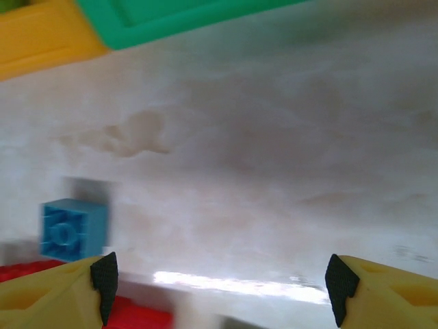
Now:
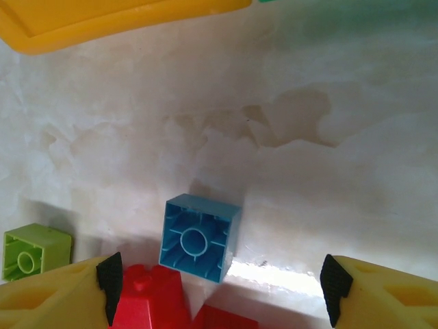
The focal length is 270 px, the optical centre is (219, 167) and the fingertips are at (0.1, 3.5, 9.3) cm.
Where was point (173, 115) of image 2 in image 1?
[57, 136]
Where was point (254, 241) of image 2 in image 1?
[122, 232]
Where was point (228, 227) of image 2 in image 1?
[83, 219]
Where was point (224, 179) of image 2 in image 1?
[96, 184]
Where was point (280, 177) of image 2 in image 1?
[134, 180]
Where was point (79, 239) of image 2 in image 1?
out of view
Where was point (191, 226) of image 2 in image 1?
[63, 222]
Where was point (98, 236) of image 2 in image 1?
[6, 241]
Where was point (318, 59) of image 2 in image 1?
[152, 89]
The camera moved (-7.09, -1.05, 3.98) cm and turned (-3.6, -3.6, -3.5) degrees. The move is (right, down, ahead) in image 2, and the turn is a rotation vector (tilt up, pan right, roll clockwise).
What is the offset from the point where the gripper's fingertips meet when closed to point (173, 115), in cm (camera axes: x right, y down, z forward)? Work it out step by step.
In image 1: (57, 136)
Lens distortion: small
Corrected for the turn = (57, 136) rotated by (3.6, 3.6, 3.5) degrees = (80, 111)
Shift in x = 80 - 173 = -93 px
Pixels from centre = 80 - 219 = -139 px
Depth = (focal length × move right - pixels from centre × move ahead) / shift = (270 × (-7.09) - (-139) × 3.98) / (-93) = (-1914.3 - (-553.22)) / (-93) = -1361.08 / (-93) = 14.6 cm
Right of the camera = (x - centre x) × depth / focal length = (173 - 219) × 14.6 / 270 = -2.5 cm
Down from the camera = (y - centre y) × depth / focal length = (115 - 167) × 14.6 / 270 = -2.8 cm
Offset = (right, down, depth) - fingertips = (-2.5, -2.8, 14.6) - (0.1, 3.5, 9.3) = (-2.6, -6.3, 5.3) cm
Is that point where the fingertips would close? no
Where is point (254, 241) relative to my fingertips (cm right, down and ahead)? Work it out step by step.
In image 1: (122, 232)
Lens distortion: small
Corrected for the turn = (122, 232) rotated by (3.6, 3.6, 3.5) degrees = (139, 208)
Shift in x = 139 - 254 = -115 px
Pixels from centre = 139 - 219 = -80 px
Depth = (focal length × move right - pixels from centre × move ahead) / shift = (270 × (-7.09) - (-80) × 3.98) / (-115) = (-1914.3 - (-318.4)) / (-115) = -1595.9 / (-115) = 13.9 cm
Right of the camera = (x - centre x) × depth / focal length = (254 - 219) × 13.9 / 270 = 1.8 cm
Down from the camera = (y - centre y) × depth / focal length = (241 - 167) × 13.9 / 270 = 3.8 cm
Offset = (right, down, depth) - fingertips = (1.8, 3.8, 13.9) - (0.1, 3.5, 9.3) = (1.7, 0.3, 4.6) cm
Is that point where the fingertips would close? no
